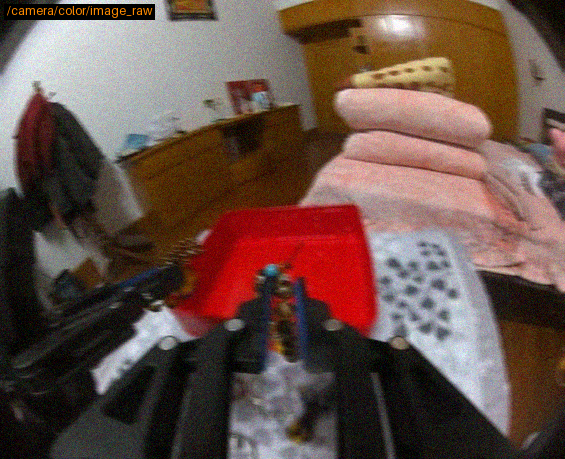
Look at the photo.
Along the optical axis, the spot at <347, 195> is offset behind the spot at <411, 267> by 422 mm.
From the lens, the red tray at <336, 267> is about 332 mm away.
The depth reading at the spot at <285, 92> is 2843 mm.
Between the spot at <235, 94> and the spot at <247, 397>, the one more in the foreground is the spot at <247, 397>.
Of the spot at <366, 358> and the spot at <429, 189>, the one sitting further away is the spot at <429, 189>.
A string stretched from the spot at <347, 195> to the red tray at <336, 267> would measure 444 mm.
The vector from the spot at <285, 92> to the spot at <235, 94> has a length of 1053 mm.
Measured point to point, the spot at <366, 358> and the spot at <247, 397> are 200 mm apart.
